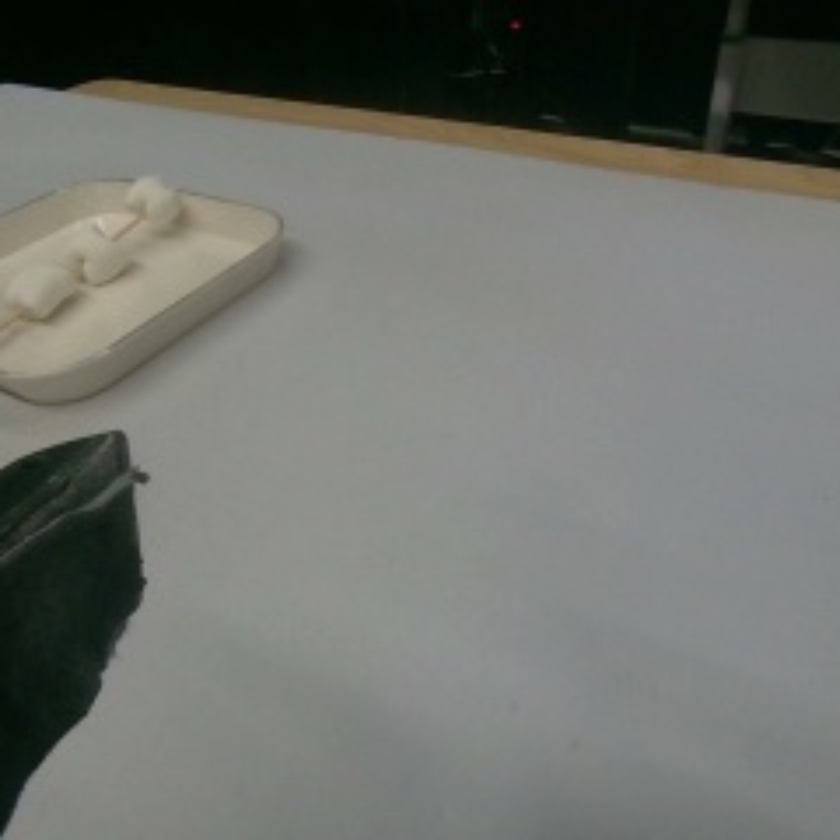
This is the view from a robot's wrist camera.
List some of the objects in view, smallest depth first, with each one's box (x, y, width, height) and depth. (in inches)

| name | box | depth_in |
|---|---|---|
| white marshmallow | [7, 262, 70, 60] | 13.0 |
| white marshmallow | [80, 242, 53, 45] | 14.0 |
| white marshmallow | [60, 224, 48, 49] | 14.8 |
| white marshmallow | [126, 175, 56, 53] | 15.7 |

